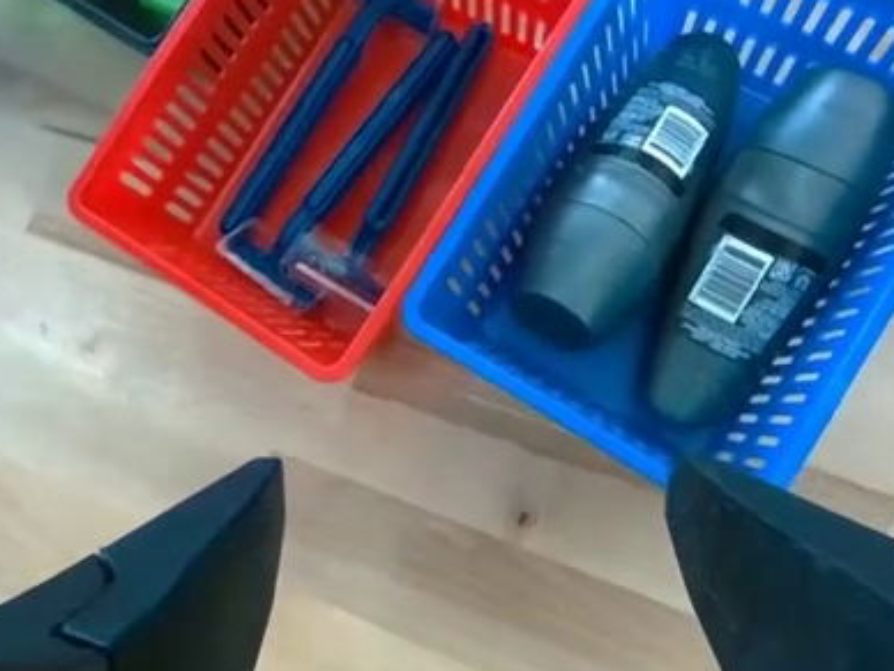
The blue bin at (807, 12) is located twenty centimetres from the end effector's fingertips.
